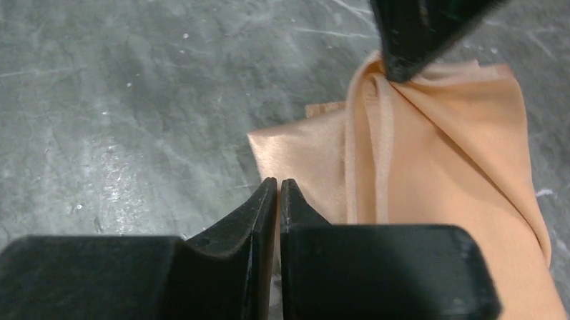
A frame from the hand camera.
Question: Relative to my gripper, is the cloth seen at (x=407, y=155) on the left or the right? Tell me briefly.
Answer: To line up with the cloth seen at (x=407, y=155), the gripper must shift right.

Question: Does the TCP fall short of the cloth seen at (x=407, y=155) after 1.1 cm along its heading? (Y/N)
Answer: Y

